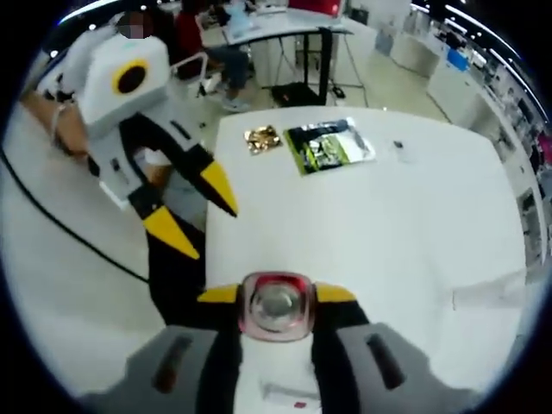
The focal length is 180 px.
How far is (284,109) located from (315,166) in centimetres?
16.9

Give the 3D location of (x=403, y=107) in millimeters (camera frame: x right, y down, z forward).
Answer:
(1361, -1056, 1378)

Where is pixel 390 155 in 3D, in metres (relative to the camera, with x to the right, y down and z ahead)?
(0.226, -0.098, 0.299)

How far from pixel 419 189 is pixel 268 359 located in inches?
15.30

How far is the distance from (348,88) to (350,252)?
1917mm

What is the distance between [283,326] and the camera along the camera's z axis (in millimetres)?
74

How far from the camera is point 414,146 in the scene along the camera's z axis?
1.009 feet

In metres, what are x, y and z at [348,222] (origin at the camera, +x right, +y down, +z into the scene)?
(0.108, 0.027, 0.256)

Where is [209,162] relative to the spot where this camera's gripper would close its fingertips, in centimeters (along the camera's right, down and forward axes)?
(-6.7, -9.0, 0.9)

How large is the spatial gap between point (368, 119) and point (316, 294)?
1.307 feet

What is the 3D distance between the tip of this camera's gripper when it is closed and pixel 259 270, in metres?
0.12

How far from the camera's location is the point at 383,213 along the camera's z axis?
0.26 meters

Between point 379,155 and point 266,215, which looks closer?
point 266,215

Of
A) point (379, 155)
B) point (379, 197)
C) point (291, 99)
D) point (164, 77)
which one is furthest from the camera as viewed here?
point (291, 99)

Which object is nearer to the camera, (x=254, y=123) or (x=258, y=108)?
(x=254, y=123)

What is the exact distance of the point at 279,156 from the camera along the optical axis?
310mm

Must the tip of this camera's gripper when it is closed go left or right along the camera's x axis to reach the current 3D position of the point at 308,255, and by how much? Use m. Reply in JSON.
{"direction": "right", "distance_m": 0.032}

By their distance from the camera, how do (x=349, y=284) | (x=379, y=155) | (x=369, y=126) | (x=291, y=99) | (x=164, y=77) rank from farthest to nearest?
(x=291, y=99)
(x=369, y=126)
(x=379, y=155)
(x=349, y=284)
(x=164, y=77)

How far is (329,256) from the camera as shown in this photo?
0.24m

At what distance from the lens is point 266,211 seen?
0.892 ft

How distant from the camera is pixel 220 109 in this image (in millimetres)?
1430

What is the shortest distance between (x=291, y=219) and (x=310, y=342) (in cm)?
18.6

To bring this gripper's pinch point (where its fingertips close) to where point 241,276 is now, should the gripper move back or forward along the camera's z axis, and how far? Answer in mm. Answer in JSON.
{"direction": "forward", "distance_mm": 109}

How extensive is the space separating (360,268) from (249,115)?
36.6 cm

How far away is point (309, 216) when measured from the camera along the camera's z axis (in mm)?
264

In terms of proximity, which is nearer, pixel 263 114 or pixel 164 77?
pixel 164 77

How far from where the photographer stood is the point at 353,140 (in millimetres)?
315
